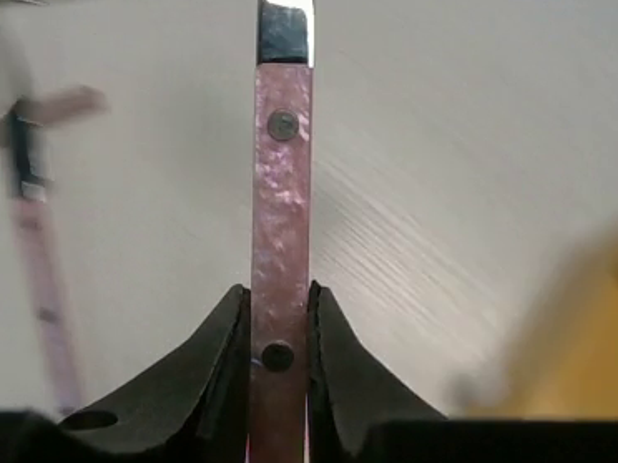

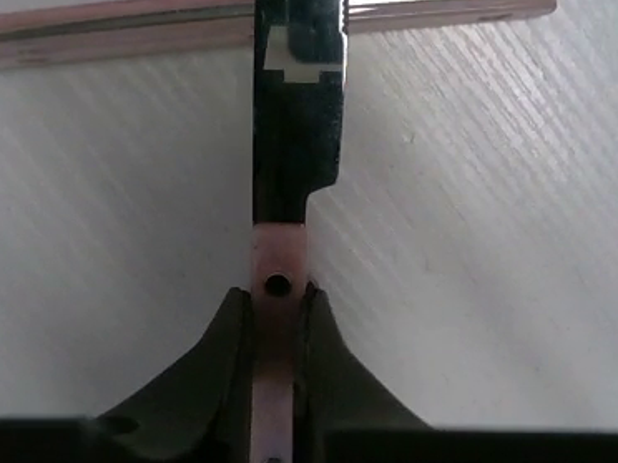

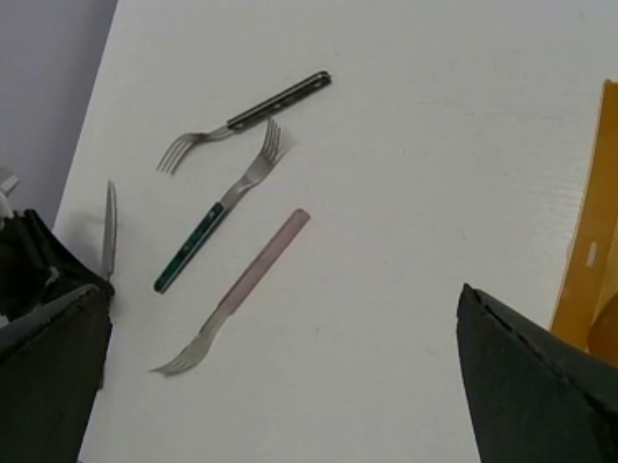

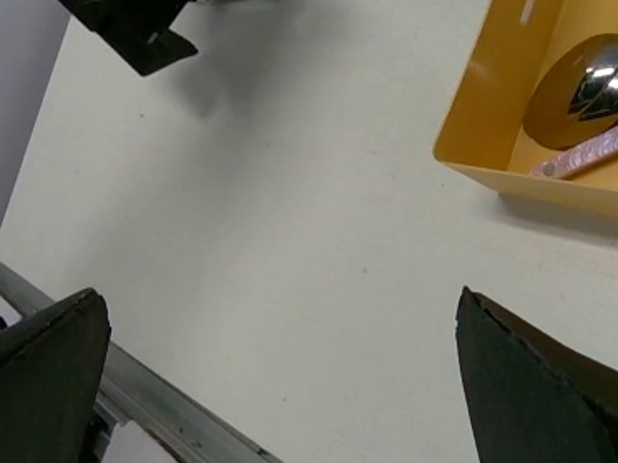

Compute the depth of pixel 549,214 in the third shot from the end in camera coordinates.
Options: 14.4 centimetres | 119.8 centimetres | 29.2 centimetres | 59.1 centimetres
14.4 centimetres
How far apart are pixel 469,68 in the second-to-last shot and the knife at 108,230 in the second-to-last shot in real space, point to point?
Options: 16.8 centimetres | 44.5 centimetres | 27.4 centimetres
44.5 centimetres
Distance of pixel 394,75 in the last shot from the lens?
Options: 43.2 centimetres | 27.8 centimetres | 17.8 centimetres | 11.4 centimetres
43.2 centimetres
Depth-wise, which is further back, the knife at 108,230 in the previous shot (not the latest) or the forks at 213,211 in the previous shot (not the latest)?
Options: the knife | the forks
the knife
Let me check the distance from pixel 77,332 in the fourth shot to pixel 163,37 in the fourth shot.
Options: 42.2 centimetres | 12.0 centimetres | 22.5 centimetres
42.2 centimetres
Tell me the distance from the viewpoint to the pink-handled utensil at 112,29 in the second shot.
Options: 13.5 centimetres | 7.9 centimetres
13.5 centimetres
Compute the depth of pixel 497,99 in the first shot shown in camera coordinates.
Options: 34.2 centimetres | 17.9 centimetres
34.2 centimetres
